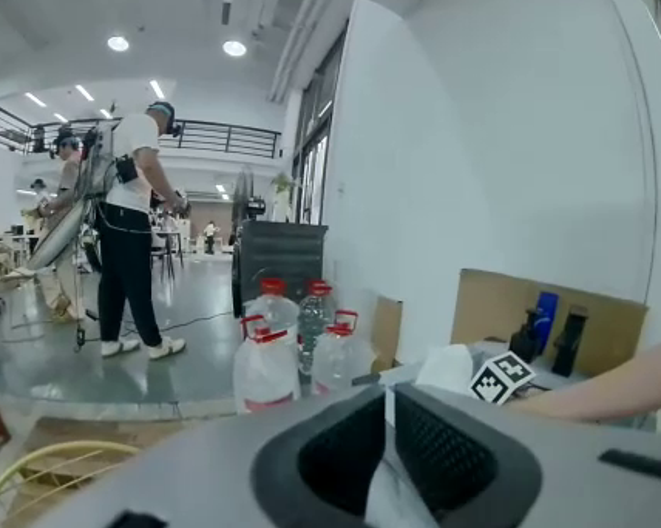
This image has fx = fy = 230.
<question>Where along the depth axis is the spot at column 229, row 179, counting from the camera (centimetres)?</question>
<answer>620.0 centimetres.</answer>
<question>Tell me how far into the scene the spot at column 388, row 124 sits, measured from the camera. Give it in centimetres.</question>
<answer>131.6 centimetres.</answer>
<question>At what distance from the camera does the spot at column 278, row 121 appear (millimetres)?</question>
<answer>5979 millimetres.</answer>
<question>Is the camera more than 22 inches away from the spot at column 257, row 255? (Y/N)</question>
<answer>Y.</answer>
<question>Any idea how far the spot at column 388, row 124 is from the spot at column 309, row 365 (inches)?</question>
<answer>60.5 inches.</answer>
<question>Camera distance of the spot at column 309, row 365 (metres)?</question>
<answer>1.308 metres.</answer>
